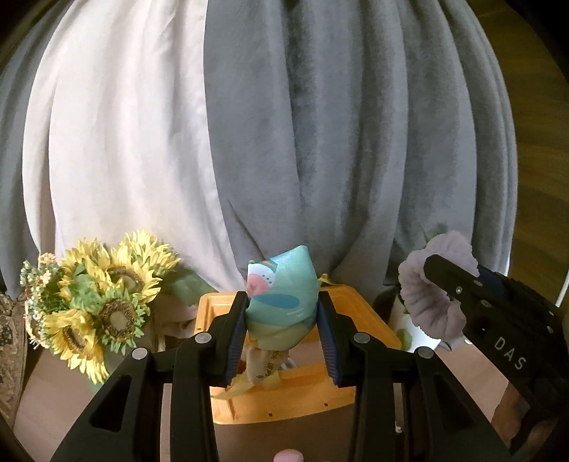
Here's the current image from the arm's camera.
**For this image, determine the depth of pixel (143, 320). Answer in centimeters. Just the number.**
19

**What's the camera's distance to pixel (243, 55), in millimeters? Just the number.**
246

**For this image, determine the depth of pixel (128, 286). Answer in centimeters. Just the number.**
23

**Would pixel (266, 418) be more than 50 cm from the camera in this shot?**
Nope

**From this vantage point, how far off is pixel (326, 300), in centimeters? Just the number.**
10

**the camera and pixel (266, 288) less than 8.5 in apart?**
Yep

